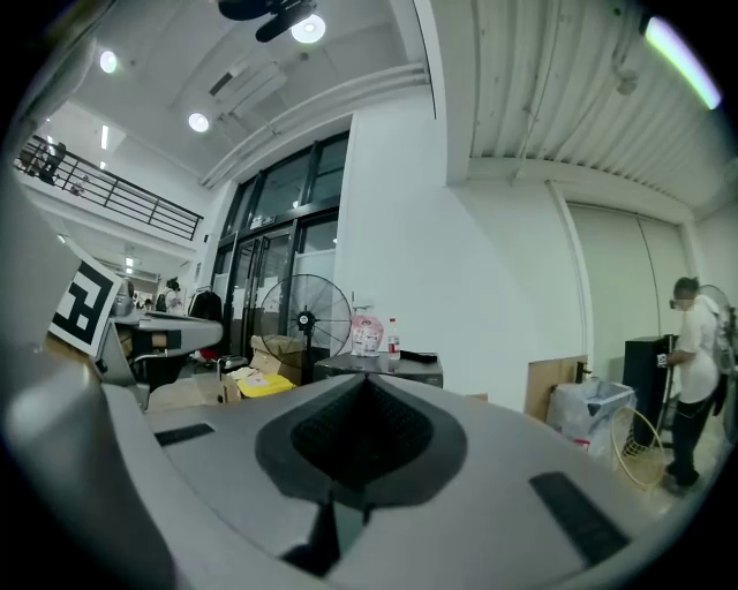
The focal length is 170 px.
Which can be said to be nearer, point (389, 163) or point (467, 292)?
point (467, 292)

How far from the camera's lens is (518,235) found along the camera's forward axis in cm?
117.3

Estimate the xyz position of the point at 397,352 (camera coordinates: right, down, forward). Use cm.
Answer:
(14.8, 32.3, 89.9)

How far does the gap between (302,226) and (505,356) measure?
291.3cm

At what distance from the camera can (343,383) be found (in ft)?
0.317

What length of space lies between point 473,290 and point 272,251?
9.233 feet

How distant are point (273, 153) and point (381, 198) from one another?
129.38 inches

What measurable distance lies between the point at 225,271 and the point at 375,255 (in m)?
3.557

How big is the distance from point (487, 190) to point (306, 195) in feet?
8.338

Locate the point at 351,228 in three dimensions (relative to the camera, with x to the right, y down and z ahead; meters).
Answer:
(-0.191, -0.653, 1.725)

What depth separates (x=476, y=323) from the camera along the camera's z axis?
1.213 metres

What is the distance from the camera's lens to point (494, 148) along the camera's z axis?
112.5cm

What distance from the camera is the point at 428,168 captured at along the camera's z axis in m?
1.532

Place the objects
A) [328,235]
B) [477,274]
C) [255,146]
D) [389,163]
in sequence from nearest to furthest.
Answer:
1. [477,274]
2. [389,163]
3. [328,235]
4. [255,146]

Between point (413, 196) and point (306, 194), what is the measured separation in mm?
1894

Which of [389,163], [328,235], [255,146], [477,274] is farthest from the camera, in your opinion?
[255,146]

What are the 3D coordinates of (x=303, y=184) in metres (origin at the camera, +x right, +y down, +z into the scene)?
(-1.093, -1.781, 2.522)

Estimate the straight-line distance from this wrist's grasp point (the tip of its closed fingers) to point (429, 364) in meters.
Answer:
0.759

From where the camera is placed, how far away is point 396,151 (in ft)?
5.593

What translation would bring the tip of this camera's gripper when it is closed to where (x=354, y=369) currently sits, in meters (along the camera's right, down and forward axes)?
(-0.057, 0.273, 0.589)

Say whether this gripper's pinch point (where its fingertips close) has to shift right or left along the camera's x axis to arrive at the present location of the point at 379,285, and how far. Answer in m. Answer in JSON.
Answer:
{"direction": "right", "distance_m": 0.097}

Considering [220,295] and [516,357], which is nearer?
[516,357]

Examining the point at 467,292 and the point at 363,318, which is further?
the point at 467,292

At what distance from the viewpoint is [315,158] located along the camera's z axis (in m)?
2.713

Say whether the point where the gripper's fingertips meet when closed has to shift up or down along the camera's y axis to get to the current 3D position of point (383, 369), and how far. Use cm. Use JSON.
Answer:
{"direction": "down", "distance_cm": 27.2}

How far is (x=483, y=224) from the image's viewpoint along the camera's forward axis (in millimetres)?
1288

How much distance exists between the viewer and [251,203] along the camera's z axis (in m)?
3.209
